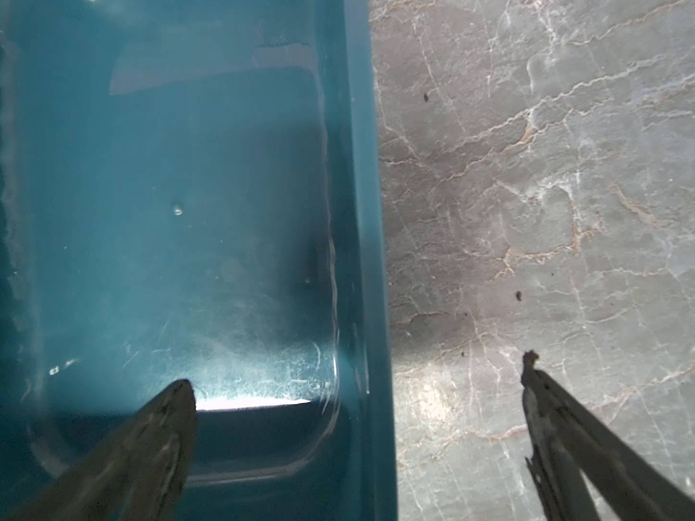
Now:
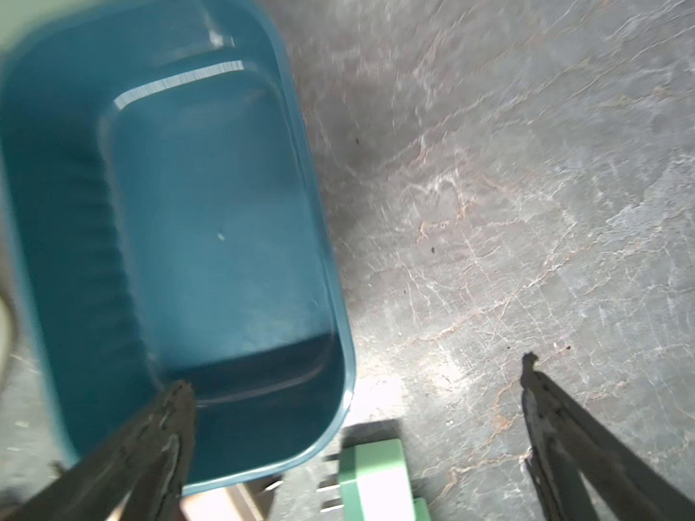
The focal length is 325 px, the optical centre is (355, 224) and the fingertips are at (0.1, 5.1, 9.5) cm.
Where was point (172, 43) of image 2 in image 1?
out of view
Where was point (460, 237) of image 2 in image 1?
[566, 283]
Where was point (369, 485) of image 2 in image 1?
out of view
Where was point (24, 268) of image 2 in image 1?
out of view
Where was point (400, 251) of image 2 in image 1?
[466, 287]
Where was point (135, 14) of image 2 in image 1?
out of view
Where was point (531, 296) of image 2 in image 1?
[663, 398]
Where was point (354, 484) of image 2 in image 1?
out of view
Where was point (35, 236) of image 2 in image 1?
out of view
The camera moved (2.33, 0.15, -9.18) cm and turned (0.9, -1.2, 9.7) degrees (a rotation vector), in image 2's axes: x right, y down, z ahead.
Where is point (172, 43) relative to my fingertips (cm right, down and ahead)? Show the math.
Same point in image 1: out of view, so can't triangulate
Estimated depth ≈ 20.6 cm
Right of the camera ≈ -11.6 cm
Down from the camera ≈ -10.7 cm
Offset = (right, down, depth) − fingertips = (-11.6, -10.7, 20.6) − (0.1, 5.1, 9.5) = (-11.7, -15.8, 11.1) cm
If I closed now, would that point be between the fingertips? no
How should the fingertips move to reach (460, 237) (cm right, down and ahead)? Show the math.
Same point in image 1: (566, 283)
Lens distortion: small
Corrected for the turn = (566, 283) rotated by (-0.9, 1.2, -9.7) degrees = (584, 252)
Shift in x = 584 − 460 = 124 px
Pixels from centre = 584 − 355 = 229 px
Depth = (focal length × move right − pixels from centre × move ahead) / shift = (325 × 2.33 − 229 × (-9.18)) / 124 = (757.25 − (-2102.22)) / 124 = 2859.47 / 124 = 23.1 cm
Right of the camera = (x − centre x) × depth / focal length = (460 − 355) × 23.1 / 325 = 7.5 cm
Down from the camera = (y − centre y) × depth / focal length = (237 − 224) × 23.1 / 325 = 0.9 cm
Offset = (right, down, depth) − fingertips = (7.5, 0.9, 23.1) − (0.1, 5.1, 9.5) = (7.4, -4.2, 13.6) cm
If I closed now, would that point be between the fingertips? no
